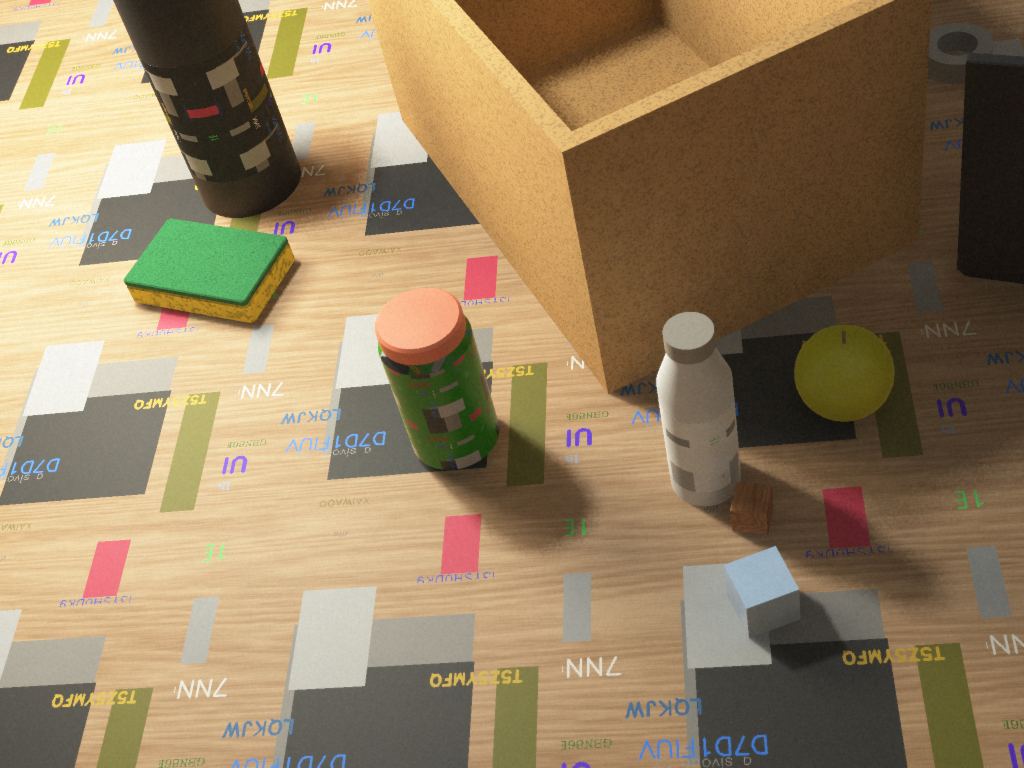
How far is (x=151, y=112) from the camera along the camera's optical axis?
1.315 m

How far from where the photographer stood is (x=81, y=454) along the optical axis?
1044 millimetres

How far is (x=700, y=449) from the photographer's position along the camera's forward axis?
872mm

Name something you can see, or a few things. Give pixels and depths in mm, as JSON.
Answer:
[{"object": "cube", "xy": [751, 508], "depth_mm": 881}, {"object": "jar", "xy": [437, 378], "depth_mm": 896}]

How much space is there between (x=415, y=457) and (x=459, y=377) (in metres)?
0.103

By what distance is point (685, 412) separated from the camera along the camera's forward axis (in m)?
0.847

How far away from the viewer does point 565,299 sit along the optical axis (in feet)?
3.228

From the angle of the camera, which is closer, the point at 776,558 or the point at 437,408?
the point at 776,558

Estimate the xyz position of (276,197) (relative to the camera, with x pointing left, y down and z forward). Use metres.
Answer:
(0.197, -0.156, 1.188)

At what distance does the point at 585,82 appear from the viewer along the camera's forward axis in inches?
48.24

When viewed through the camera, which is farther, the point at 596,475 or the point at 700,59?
the point at 700,59

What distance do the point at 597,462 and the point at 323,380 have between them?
0.226m

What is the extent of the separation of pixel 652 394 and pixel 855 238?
18.3cm

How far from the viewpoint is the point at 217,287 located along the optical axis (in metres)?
1.099

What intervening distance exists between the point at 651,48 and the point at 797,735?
66.1cm

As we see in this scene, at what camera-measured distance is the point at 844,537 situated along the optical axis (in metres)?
0.883

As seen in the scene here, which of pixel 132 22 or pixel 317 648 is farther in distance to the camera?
pixel 132 22

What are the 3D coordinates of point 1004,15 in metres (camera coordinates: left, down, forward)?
(-0.414, -0.310, 1.190)
